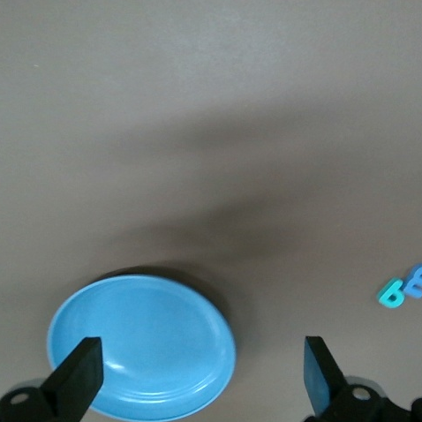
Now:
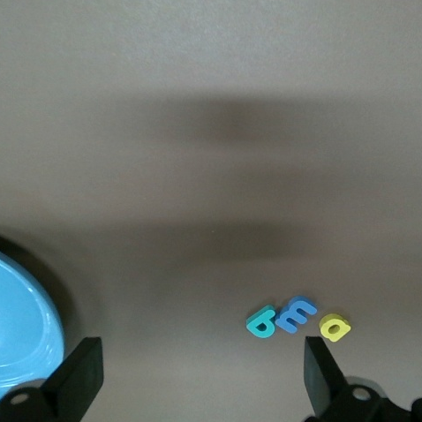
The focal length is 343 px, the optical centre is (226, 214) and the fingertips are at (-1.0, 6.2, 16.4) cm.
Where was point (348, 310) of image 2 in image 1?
out of view
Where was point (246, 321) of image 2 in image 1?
[378, 296]
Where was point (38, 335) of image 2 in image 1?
[207, 349]
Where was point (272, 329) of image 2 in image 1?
[401, 298]
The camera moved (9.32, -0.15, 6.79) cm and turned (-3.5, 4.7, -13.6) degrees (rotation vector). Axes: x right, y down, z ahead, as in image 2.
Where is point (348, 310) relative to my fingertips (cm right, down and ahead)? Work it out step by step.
Same point in image 1: out of view, so can't triangulate
Depth ≈ 32.1 cm
Right of the camera = (x − centre x) × depth / focal length = (348 − 226) × 32.1 / 343 = 11.4 cm
Down from the camera = (y − centre y) × depth / focal length = (310 − 214) × 32.1 / 343 = 9.0 cm
Offset = (right, down, depth) − fingertips = (11.4, 9.0, 32.1) − (-1.0, 6.2, 16.4) = (12.4, 2.8, 15.7) cm
Between the fingers? no
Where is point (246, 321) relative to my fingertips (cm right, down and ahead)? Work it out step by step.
Same point in image 1: (378, 296)
Lens distortion: small
Corrected for the turn = (378, 296) rotated by (3.5, -4.7, 13.6) degrees = (324, 301)
Parallax in x = 324 − 246 = 78 px
Pixels from centre = 324 − 226 = 98 px
Depth = (focal length × move right − pixels from centre × move ahead) / parallax = (343 × 9.32 − 98 × 6.79) / 78 = (3196.76 − 665.42) / 78 = 2531.34 / 78 = 32.5 cm
Right of the camera = (x − centre x) × depth / focal length = (246 − 226) × 32.5 / 343 = 1.9 cm
Down from the camera = (y − centre y) × depth / focal length = (321 − 214) × 32.5 / 343 = 10.1 cm
Offset = (right, down, depth) − fingertips = (1.9, 10.1, 32.5) − (-1.0, 6.2, 16.4) = (2.9, 3.9, 16.1) cm
Between the fingers? no
